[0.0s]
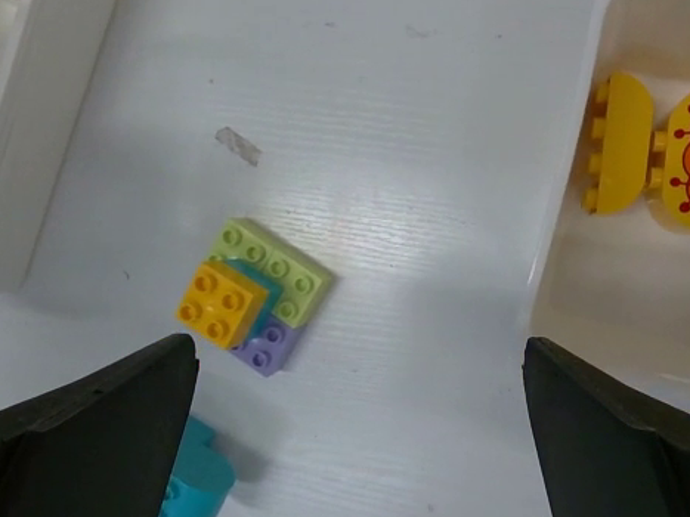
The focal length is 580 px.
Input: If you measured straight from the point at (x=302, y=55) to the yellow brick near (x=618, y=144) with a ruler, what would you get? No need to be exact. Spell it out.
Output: one hundred seventy-two millimetres
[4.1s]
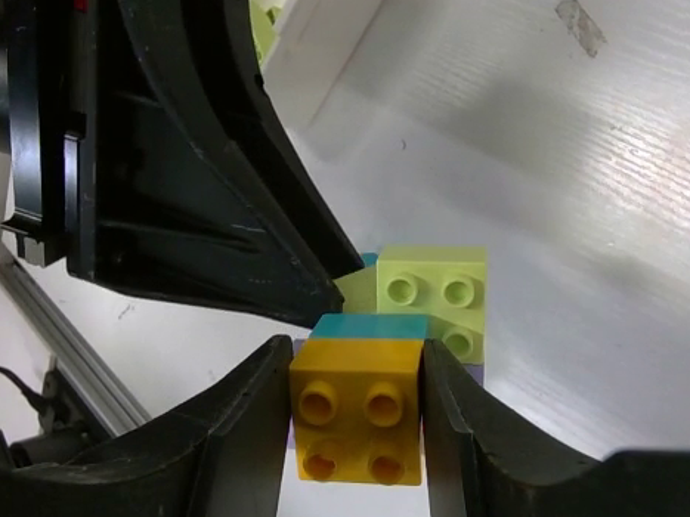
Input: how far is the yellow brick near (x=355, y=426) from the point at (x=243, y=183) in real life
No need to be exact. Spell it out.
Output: eighty millimetres
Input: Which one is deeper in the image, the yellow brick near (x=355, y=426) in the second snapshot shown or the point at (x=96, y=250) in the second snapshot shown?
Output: the point at (x=96, y=250) in the second snapshot shown
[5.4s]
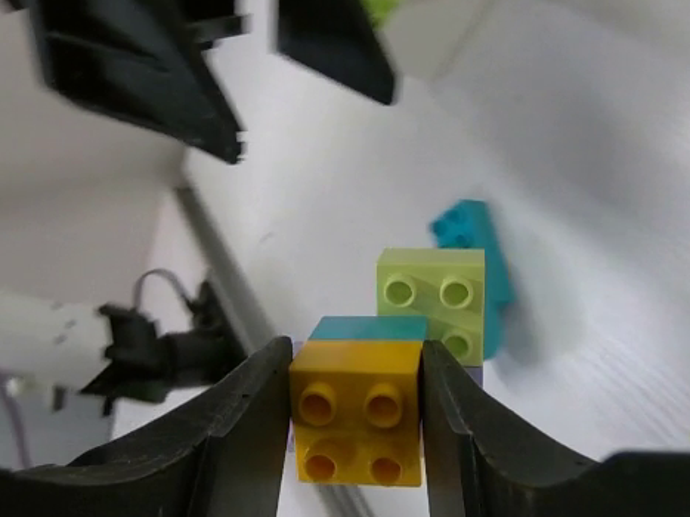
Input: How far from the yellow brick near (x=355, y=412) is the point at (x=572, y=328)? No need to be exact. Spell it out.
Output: one hundred ninety-three millimetres
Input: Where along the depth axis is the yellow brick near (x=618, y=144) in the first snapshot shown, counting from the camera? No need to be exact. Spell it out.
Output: two hundred forty-nine millimetres
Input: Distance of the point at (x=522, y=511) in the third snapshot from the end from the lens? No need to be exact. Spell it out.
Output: two hundred ninety-seven millimetres
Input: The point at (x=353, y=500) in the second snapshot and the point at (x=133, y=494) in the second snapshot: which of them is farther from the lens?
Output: the point at (x=353, y=500) in the second snapshot
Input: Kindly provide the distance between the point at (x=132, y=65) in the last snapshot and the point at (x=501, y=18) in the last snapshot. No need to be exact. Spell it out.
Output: two hundred twenty-seven millimetres
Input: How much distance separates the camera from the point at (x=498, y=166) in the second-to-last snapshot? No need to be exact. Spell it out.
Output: two hundred eighty-two millimetres
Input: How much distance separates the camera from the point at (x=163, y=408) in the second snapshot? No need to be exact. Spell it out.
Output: four hundred ninety millimetres
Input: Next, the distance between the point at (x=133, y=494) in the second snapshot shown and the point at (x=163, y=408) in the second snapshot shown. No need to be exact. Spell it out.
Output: four hundred sixty-six millimetres
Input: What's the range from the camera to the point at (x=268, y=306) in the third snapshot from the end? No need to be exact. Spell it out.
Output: three hundred one millimetres
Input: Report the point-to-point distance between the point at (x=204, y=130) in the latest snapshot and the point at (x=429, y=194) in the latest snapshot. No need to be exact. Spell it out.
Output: two hundred twenty-one millimetres
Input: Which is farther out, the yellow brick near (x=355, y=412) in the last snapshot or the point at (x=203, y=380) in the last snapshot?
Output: the point at (x=203, y=380) in the last snapshot
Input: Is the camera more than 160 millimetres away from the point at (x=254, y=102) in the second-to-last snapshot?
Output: yes
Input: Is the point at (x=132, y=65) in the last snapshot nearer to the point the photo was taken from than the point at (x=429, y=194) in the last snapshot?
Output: yes
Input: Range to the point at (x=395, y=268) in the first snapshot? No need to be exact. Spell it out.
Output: three hundred twelve millimetres
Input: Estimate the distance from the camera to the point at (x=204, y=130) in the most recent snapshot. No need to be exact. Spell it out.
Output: one hundred ninety-one millimetres
